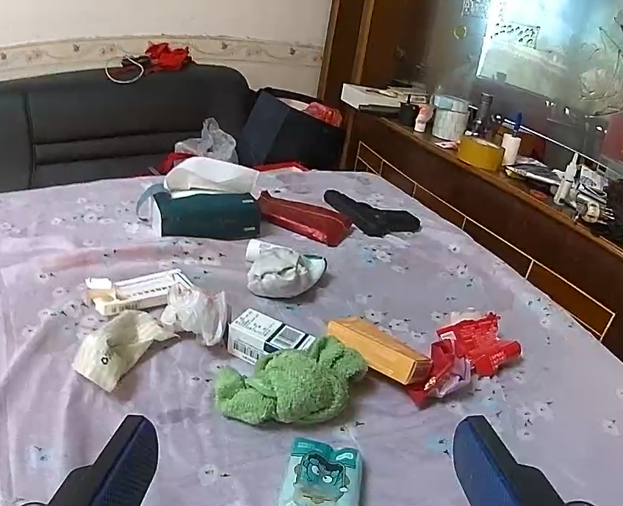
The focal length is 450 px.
please estimate depth for the spot at pixel (449, 188) -> ~103.1 centimeters
Compared with the spot at pixel (572, 51), is the spot at pixel (438, 65) farther from the camera? (Y/N) -> Y
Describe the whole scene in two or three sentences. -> A table covered with a pale purple floral cloth holds scattered items, including small boxes, crumpled wrappers, a green fuzzy cloth and a teal packet with a cartoon face. Behind it is a dark sofa with bags on it, and a wooden cabinet crowded with bottles and other small items stands to the right. Two dark gripper fingers show at the bottom edge.
Range to the tabletop located at (16, 399)? -> ~31.7 centimeters
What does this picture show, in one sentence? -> It shows a gripper's view of a cluttered table with a floral cloth in a room with a dark sofa and a wooden cabinet.
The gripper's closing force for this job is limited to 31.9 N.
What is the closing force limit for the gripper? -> 31.9 N
Tell me the distance from the viewpoint to the teal wipes packet located at (321, 488). -> ~28.5 centimeters
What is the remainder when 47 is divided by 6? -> 5
